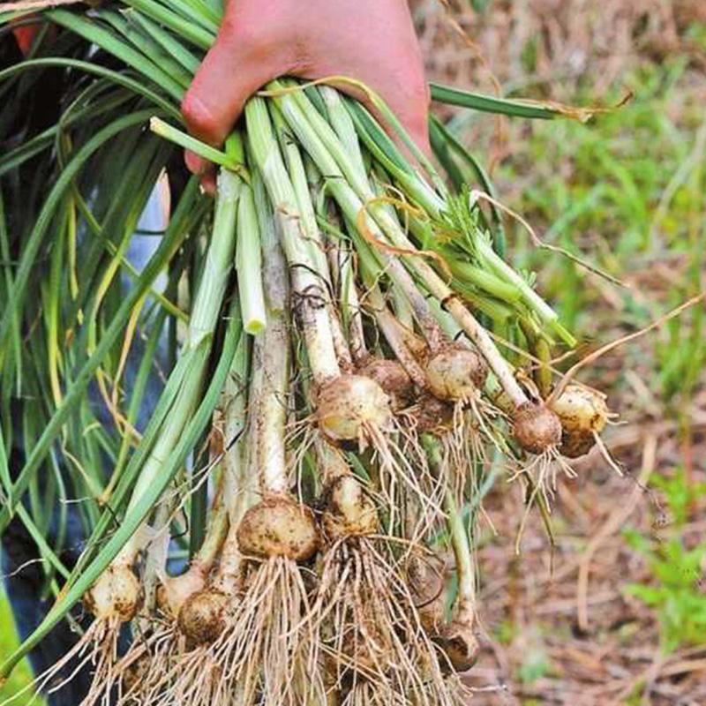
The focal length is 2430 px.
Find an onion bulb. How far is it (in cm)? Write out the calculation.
Pixel: (278, 529)
Edges: (237, 528), (318, 532)
Size in the image = sqrt((318 - 237)^2 + (532 - 528)^2) = 81 px
Real size ≈ 2.4 cm
Depth = focal length * real size / size in the image = 2430 * 2.4 / 81 = 72.0 cm
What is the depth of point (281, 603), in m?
0.731
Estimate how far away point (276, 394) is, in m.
0.761
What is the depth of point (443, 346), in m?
0.743
